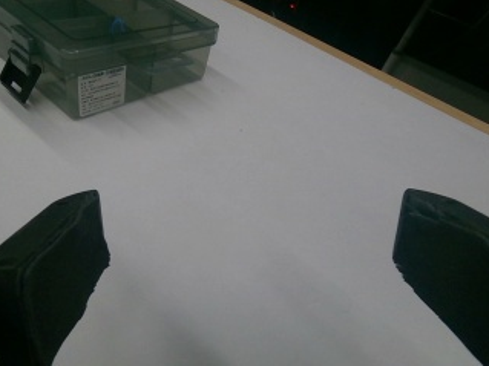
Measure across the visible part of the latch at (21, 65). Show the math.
Actual size ≈ 3.9 cm
Opposite edges: (14, 96), (29, 35)
Apparent size = √((29 − 14)² + (96 − 35)²) = 63 px
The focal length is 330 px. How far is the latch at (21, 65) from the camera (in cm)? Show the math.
Depth = focal length × actual size / apparent size = 330 × 3.9 / 63 = 20.4 cm
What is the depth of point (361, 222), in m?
0.209
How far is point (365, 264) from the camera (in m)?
0.185
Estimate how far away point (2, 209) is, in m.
0.156
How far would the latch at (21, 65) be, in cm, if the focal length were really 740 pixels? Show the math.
Depth = focal length × actual size / apparent size = 740 × 3.9 / 63 = 45.8 cm
